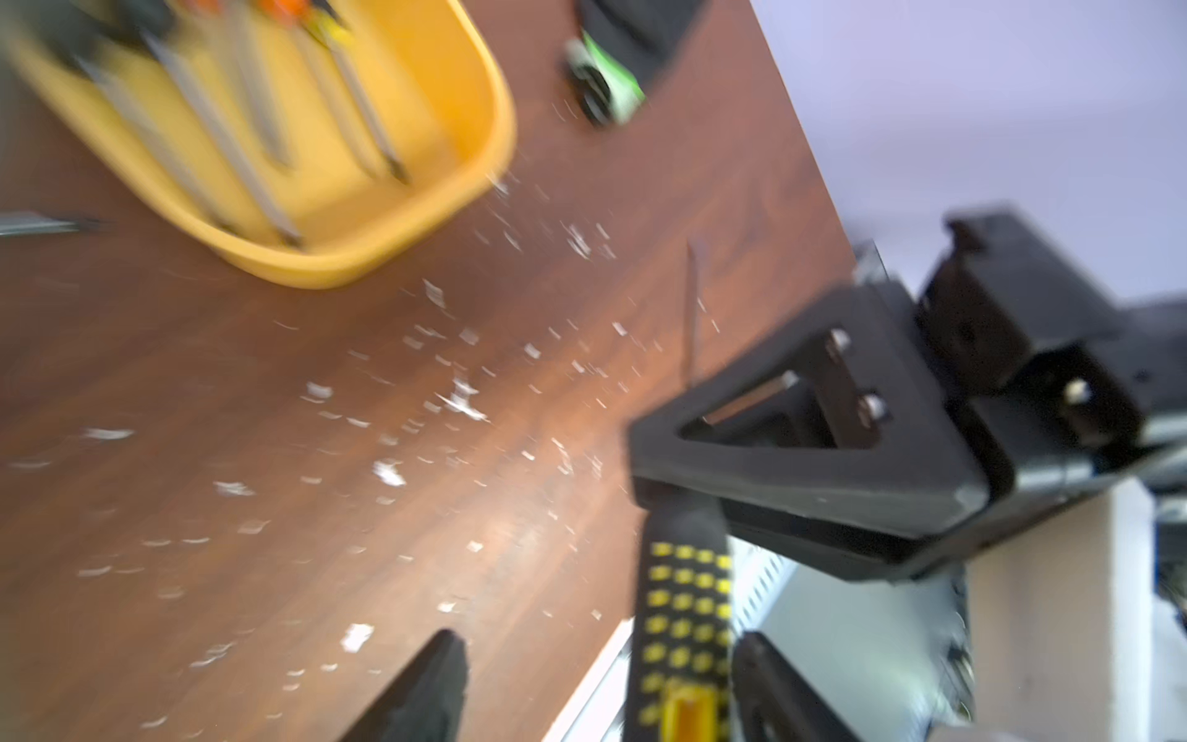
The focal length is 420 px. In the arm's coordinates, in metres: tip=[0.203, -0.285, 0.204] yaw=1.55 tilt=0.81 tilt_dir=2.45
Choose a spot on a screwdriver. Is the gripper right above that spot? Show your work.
Screwdriver: at (687, 603)
Spot straight below the gripper: (425, 529)
Gap right in the picture ≈ 0.019 m
Gap up in the picture ≈ 0.006 m (as if seen from straight overhead; perspective puts the point's pixel below the landing spot)
Picture right, in the arm's axes = (cos(yaw), sin(yaw)) = (cos(1.55), sin(1.55)) = (0.021, 1.000)
Picture up, in the arm's axes = (-sin(yaw), cos(yaw)) = (-1.000, 0.021)
Move = gap right · picture right + gap up · picture up = 0.019 · (0.021, 1.000) + 0.006 · (-1.000, 0.021) = (-0.006, 0.019) m
Target = tip + move = (0.203, -0.285) + (-0.006, 0.019) = (0.197, -0.266) m
Length of the move = √((-0.006)² + 0.019²) = 0.01992 m
Lined up (within 0.02 m)? 0.01992 < 0.02, so yes
